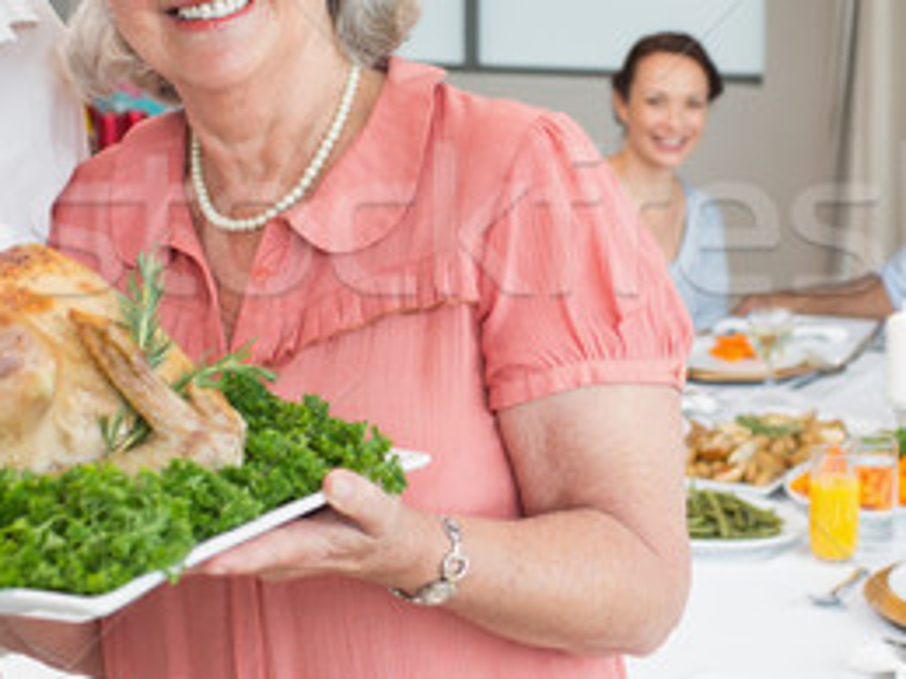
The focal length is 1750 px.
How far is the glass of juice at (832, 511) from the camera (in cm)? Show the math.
Opposite edges: (830, 446), (834, 563)
Actual span ≈ 17.9 cm
Span in pixels = √((834 − 830)² + (563 − 446)²) = 117 px
Distance from the camera = focal length × actual span / span in pixels = 1750 × 17.9 / 117 = 267.7 cm
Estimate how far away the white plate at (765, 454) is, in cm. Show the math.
Opposite edges: (686, 436), (845, 436)
Actual span ≈ 32.8 cm
Span in pixels = 845 − 686 = 159 px
Distance from the camera = focal length × actual span / span in pixels = 1750 × 32.8 / 159 = 361.0 cm
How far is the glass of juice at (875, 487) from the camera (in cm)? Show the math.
Opposite edges: (874, 434), (878, 543)
Actual span ≈ 17.1 cm
Span in pixels = √((878 − 874)² + (543 − 434)²) = 109 px
Distance from the camera = focal length × actual span / span in pixels = 1750 × 17.1 / 109 = 274.5 cm
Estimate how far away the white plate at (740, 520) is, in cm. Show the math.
Opposite edges: (687, 519), (805, 519)
Actual span ≈ 18.5 cm
Span in pixels = 805 − 687 = 118 px
Distance from the camera = focal length × actual span / span in pixels = 1750 × 18.5 / 118 = 274.4 cm
